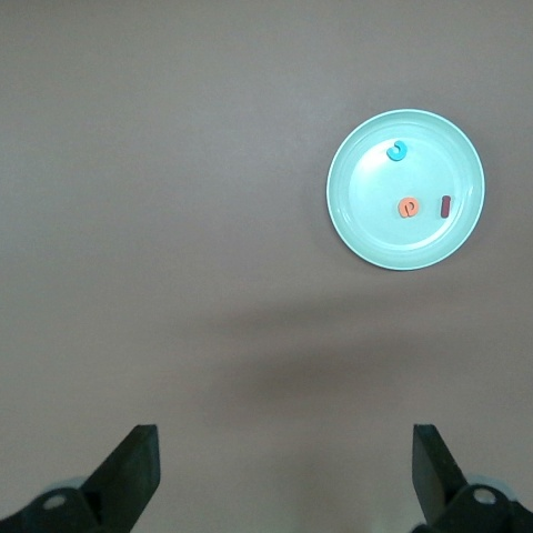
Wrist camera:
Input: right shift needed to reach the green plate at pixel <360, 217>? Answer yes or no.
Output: yes
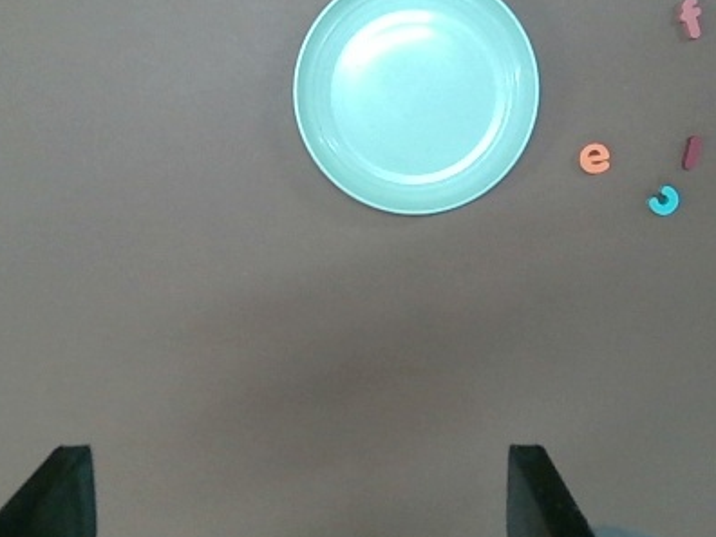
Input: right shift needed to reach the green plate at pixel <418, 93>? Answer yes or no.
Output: yes
